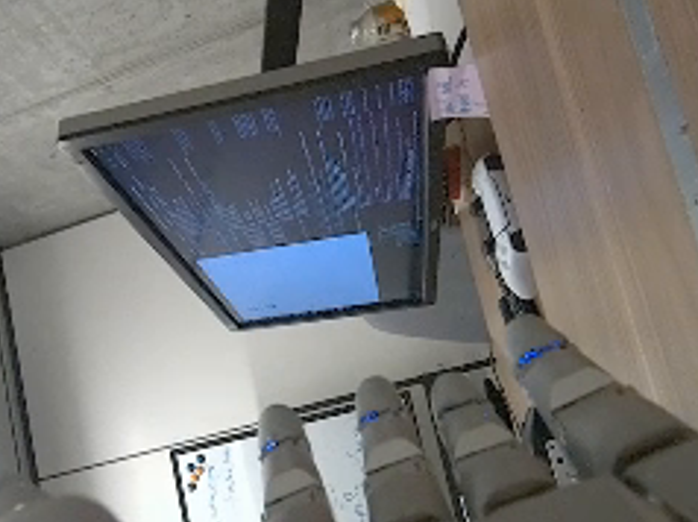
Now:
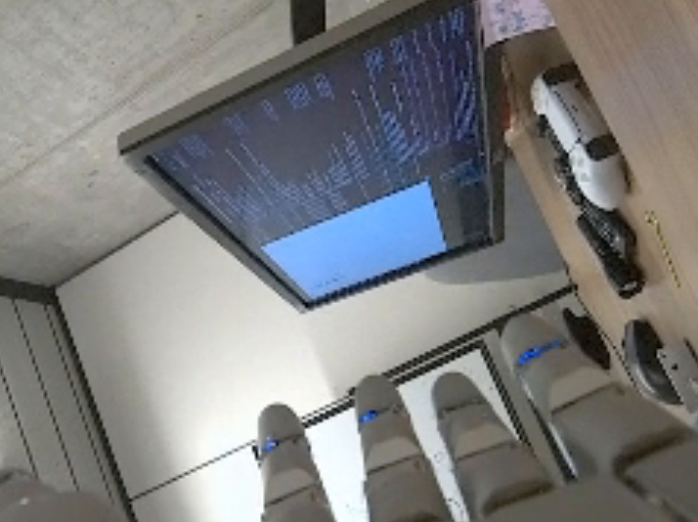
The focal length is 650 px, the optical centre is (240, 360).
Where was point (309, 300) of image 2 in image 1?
[242, 321]
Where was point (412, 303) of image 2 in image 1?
[344, 343]
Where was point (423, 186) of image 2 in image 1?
[361, 237]
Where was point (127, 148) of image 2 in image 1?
[68, 135]
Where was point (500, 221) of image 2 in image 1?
[432, 285]
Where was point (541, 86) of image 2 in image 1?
[481, 168]
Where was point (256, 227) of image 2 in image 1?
[193, 240]
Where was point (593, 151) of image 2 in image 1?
[516, 242]
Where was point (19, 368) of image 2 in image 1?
out of view
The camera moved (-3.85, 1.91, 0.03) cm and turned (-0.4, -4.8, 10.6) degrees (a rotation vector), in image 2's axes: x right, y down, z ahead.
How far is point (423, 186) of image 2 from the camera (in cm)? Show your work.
Same point in image 1: (361, 237)
Lens distortion: small, but non-square pixels can throw off triangulation
Depth by eye ~ 85.5 cm
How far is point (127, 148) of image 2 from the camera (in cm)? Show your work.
Same point in image 1: (68, 135)
Lens distortion: small, but non-square pixels can throw off triangulation
Depth by eye ~ 64.9 cm
